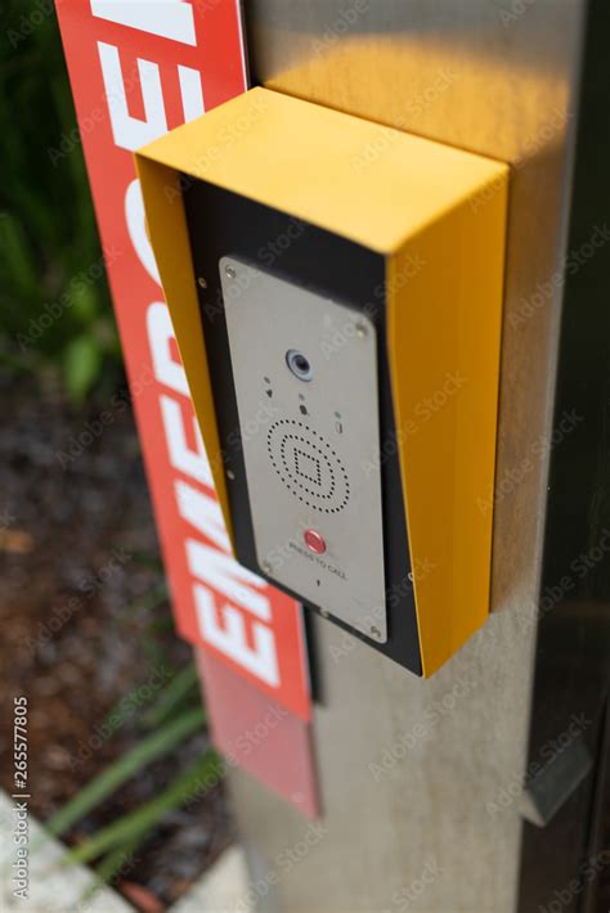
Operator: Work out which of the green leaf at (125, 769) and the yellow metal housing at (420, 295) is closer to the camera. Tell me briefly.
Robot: The yellow metal housing.
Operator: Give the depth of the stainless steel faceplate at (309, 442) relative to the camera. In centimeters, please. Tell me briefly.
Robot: Maybe 114.6 cm.
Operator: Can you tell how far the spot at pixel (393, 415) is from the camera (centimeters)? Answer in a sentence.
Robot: The depth is 108.1 cm.
